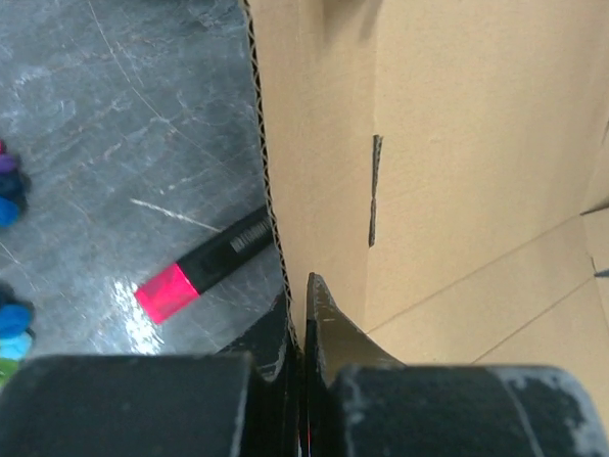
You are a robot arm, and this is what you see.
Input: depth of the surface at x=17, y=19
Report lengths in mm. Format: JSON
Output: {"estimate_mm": 247}
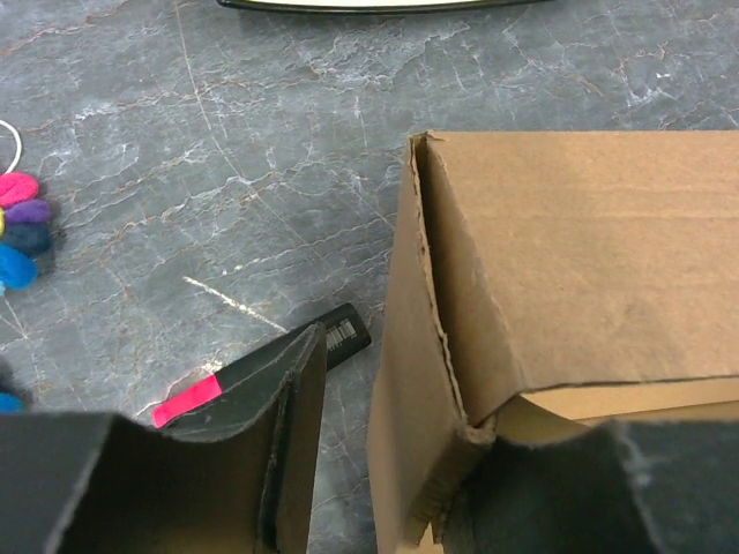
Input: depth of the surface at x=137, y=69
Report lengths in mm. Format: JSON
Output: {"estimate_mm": 231}
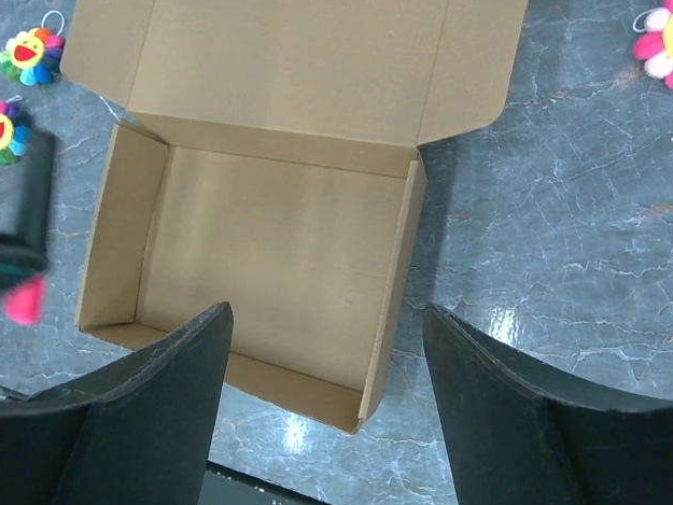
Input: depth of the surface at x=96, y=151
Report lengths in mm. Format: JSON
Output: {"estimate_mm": 439}
